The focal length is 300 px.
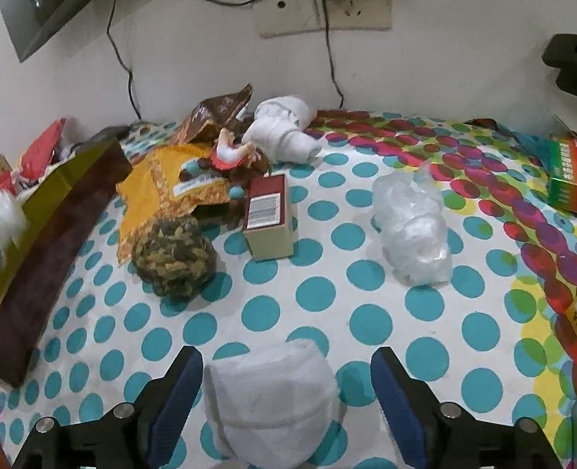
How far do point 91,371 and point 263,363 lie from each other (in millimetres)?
147

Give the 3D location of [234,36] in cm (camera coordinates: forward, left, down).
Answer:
(34.9, 7.6, -28.8)

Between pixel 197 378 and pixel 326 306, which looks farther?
pixel 326 306

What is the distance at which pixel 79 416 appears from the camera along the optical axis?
0.134 metres

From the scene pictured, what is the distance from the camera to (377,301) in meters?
0.163

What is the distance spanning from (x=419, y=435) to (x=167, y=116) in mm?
586

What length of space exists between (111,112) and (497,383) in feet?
2.459

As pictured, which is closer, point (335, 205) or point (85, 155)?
point (335, 205)

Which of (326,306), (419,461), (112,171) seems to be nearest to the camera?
(419,461)

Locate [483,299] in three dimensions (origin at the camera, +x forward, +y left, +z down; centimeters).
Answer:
(14.7, -11.8, 3.5)

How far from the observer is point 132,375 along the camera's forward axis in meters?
0.155

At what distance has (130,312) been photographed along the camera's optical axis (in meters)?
0.193

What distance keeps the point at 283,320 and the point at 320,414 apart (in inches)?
2.68

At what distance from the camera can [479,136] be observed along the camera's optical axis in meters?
0.284

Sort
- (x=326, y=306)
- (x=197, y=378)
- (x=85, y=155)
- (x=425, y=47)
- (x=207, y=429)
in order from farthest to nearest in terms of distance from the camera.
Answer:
(x=85, y=155), (x=425, y=47), (x=326, y=306), (x=207, y=429), (x=197, y=378)

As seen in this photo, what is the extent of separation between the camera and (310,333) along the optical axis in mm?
157

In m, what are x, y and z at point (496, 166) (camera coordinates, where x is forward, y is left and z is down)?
(0.239, -0.209, -0.077)

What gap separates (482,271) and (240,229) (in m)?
0.182

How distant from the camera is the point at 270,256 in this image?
0.201 meters

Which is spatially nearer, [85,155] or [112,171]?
[112,171]

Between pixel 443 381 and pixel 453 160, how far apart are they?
21.7cm

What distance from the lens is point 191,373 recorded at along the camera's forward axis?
0.096m

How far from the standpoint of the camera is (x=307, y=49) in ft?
1.095
